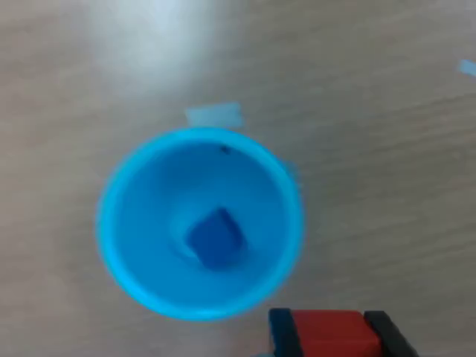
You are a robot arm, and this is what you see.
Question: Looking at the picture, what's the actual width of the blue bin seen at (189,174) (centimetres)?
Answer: Best guess: 10.0 centimetres.

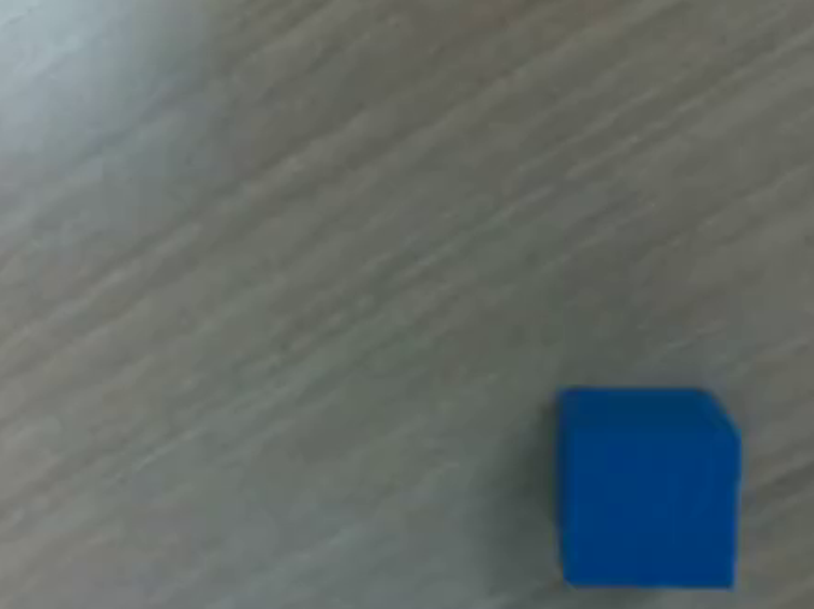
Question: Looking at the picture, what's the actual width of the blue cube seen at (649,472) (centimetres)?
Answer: Best guess: 2.6 centimetres.

